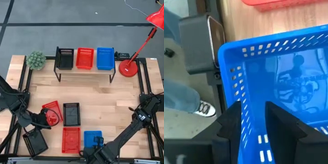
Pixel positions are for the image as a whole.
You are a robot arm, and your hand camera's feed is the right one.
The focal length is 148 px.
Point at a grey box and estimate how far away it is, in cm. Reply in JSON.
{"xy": [201, 43], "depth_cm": 11.2}
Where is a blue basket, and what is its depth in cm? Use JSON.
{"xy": [309, 77], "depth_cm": 16.4}
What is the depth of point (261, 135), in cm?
17.6
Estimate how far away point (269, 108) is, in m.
0.10
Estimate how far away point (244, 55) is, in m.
0.14
